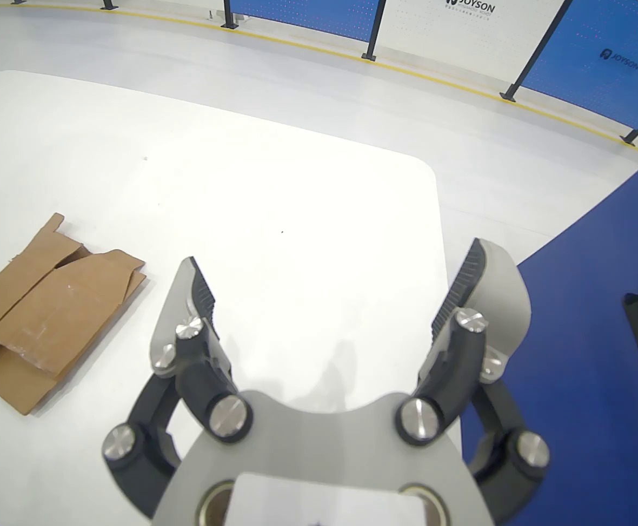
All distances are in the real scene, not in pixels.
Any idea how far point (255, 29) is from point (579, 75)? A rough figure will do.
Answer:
10 feet
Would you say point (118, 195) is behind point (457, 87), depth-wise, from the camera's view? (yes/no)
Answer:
no
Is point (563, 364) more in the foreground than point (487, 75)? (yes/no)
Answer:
yes
